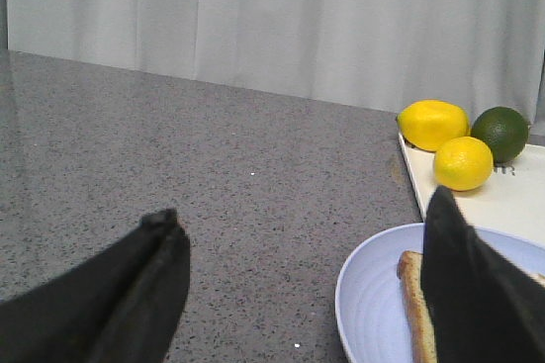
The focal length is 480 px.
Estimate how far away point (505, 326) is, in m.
0.079
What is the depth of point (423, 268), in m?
0.113
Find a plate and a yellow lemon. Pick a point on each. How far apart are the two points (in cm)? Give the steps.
Plate: pixel (372, 323), depth ≈ 32.1 cm
Yellow lemon: pixel (462, 162), depth ≈ 50.2 cm
Offset across the image ≈ 14.9 cm
Depth offset = 50.2 − 32.1 = 18.1 cm
Total distance = √(offset across the image² + depth offset²) = √(14.9² + 18.1²) = 23.4 cm
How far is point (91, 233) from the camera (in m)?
0.375
